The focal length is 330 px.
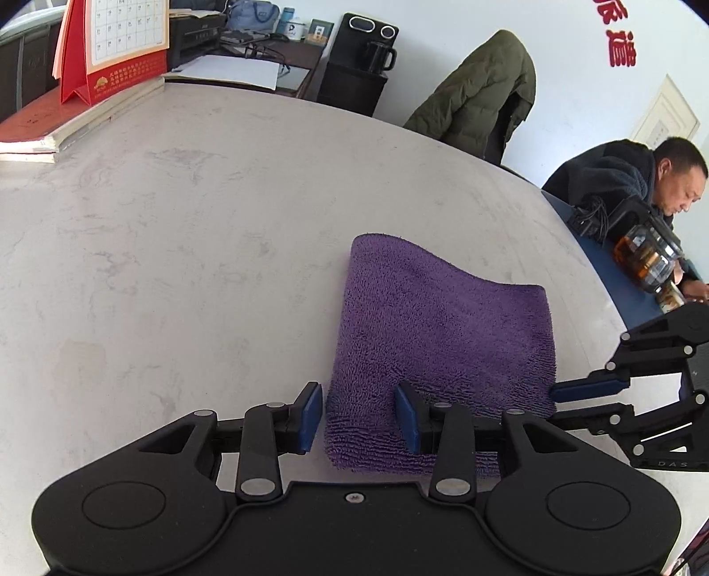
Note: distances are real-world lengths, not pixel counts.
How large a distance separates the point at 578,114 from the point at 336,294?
8.052ft

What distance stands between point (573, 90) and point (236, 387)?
97.67 inches

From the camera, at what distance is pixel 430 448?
0.10 m

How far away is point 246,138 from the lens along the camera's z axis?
0.33 m

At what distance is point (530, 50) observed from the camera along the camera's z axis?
1.33 metres

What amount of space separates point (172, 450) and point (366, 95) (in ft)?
5.74

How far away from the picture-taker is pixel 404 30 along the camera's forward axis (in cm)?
133.8

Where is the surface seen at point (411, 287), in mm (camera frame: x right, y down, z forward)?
(34, -14, 210)

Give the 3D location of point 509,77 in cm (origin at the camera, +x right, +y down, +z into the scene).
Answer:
(43.5, -66.6, 70.7)

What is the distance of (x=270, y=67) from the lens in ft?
2.15

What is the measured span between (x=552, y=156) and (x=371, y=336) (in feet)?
8.03

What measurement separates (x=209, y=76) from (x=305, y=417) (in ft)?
2.28

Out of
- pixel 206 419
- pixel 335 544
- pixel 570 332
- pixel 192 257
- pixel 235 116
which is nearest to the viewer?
pixel 335 544

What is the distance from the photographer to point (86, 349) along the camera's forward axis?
5.45 inches

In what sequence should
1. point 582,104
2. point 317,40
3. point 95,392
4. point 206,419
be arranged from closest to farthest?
point 206,419, point 95,392, point 317,40, point 582,104

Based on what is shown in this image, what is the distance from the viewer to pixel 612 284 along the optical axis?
1.396ft

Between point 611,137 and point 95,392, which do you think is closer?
point 95,392

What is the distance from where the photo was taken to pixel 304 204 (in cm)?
27.6

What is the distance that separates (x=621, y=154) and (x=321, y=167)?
905mm

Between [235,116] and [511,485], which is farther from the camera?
[235,116]

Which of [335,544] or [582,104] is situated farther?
[582,104]

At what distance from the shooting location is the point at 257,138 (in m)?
0.33

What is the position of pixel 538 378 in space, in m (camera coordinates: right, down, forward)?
(0.124, 0.047, 0.201)
